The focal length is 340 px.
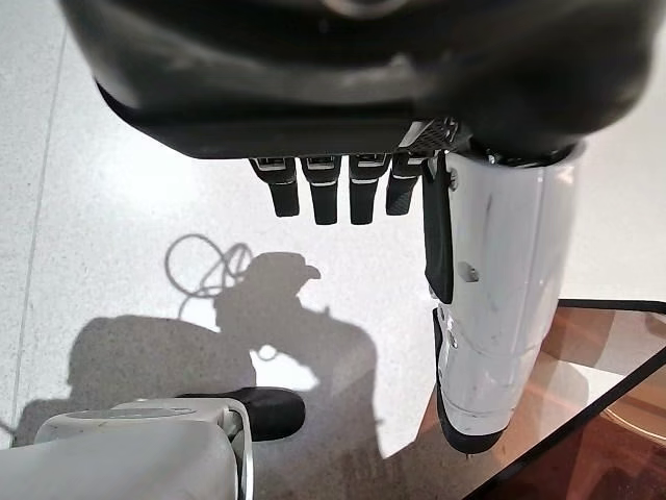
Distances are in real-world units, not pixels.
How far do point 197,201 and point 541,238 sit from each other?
472 mm

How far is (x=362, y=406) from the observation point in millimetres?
454

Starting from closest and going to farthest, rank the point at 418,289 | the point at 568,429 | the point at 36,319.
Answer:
the point at 568,429, the point at 36,319, the point at 418,289

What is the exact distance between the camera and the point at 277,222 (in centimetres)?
49.0

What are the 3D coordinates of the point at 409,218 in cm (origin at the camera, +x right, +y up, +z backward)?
(11.0, 4.3, -54.9)

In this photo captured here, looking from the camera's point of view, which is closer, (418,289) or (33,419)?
(33,419)

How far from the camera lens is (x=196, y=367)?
412mm

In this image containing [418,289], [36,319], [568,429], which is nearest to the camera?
[568,429]

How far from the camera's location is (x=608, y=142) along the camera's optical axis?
27.47 inches

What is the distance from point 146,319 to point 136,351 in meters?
0.04

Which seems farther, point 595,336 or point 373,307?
point 373,307

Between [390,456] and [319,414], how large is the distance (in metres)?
0.11

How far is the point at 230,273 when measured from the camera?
1.486 ft

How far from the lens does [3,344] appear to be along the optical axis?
0.37 m

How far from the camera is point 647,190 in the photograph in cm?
68.9

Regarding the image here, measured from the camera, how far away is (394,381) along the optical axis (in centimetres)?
47.5

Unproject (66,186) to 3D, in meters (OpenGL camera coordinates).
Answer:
(-0.345, 0.072, -0.421)

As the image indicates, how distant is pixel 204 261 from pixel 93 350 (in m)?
0.15

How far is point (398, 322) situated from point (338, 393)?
129 millimetres

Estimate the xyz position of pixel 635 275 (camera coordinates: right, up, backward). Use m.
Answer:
(0.541, -0.057, -0.618)

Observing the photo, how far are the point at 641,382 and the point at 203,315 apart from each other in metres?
0.43

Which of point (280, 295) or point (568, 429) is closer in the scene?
point (568, 429)

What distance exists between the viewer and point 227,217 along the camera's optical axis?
18.57 inches
